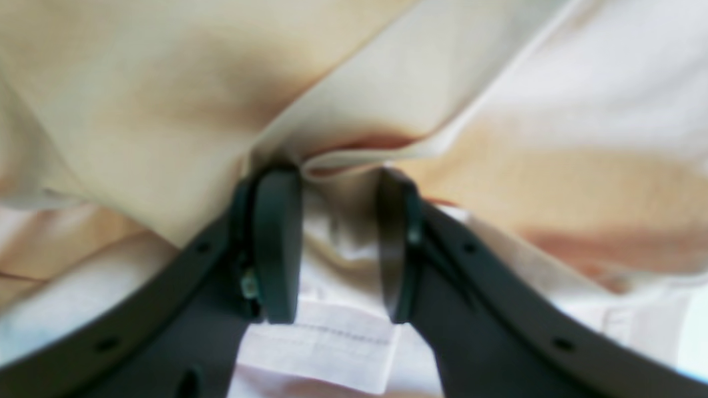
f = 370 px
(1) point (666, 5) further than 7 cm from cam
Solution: yep
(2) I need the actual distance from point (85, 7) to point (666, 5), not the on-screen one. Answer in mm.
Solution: My estimate is 188 mm.
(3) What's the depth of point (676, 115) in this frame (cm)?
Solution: Roughly 13.0 cm.
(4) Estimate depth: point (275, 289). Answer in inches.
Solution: Roughly 3.4 in from the viewpoint.
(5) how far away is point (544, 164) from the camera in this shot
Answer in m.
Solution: About 0.136 m.
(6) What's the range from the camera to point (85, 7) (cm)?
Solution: Somewhere near 11.8 cm.
